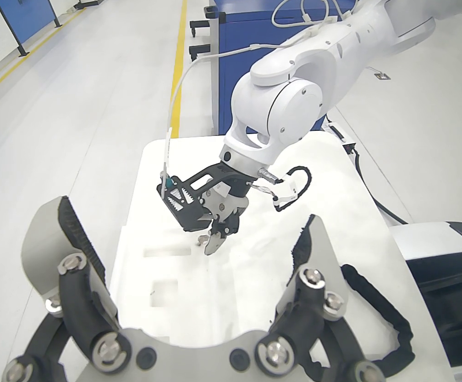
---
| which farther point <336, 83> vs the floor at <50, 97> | The floor at <50, 97>. |
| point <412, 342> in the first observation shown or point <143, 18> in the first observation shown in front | Point <412, 342> in the first observation shown. |
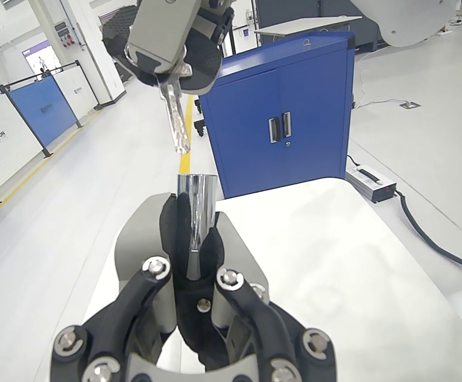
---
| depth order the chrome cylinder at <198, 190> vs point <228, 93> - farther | Point <228, 93>. |
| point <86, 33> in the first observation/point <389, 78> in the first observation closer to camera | Point <389, 78> in the first observation. |
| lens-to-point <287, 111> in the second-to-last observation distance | 0.9 ft. |
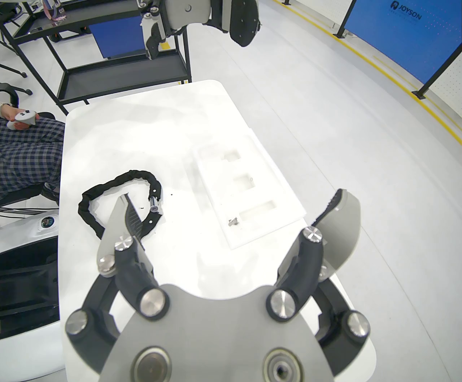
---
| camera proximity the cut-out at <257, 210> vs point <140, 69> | The cut-out at <257, 210>. |
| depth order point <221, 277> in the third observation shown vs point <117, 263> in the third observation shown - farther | Point <221, 277> in the third observation shown. |
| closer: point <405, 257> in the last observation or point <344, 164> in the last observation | Point <405, 257> in the last observation. |
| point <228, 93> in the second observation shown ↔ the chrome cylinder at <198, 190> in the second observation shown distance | 3.2 ft. |
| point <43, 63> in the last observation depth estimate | 6.0 ft. |
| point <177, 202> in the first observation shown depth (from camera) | 0.9 ft. |
